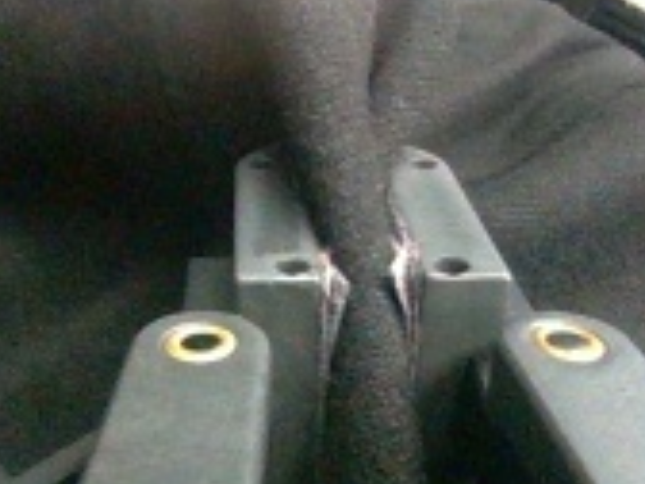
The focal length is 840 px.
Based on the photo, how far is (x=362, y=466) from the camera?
0.259ft

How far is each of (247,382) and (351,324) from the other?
1.7 centimetres

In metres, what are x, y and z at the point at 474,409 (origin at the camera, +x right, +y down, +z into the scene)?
(0.014, 0.016, 0.083)

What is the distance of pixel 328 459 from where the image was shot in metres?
0.081

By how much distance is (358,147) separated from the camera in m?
0.092

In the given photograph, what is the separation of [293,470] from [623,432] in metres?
0.032

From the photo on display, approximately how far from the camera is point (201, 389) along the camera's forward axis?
68 millimetres

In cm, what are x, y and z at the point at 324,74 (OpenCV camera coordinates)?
(0.0, -1.9, 9.5)

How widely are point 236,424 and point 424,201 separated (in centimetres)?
4.1

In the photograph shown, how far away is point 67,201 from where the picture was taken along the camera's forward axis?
136 mm

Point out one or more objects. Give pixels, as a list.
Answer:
- hat [78,124]

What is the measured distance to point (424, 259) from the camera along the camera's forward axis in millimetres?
84

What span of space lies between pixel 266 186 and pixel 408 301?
2.3cm

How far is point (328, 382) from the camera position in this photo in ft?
0.271

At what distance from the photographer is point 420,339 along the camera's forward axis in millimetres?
83
